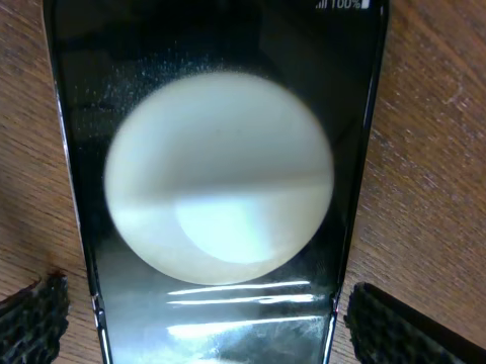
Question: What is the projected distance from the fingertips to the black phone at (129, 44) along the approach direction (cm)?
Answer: Approx. 0.7 cm.

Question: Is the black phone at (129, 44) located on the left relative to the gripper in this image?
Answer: Yep

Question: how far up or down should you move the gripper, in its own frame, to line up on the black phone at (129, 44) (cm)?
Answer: Up by 6.8 cm.

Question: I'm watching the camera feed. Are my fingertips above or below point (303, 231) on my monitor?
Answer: Below.

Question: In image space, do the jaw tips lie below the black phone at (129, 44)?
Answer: Yep.

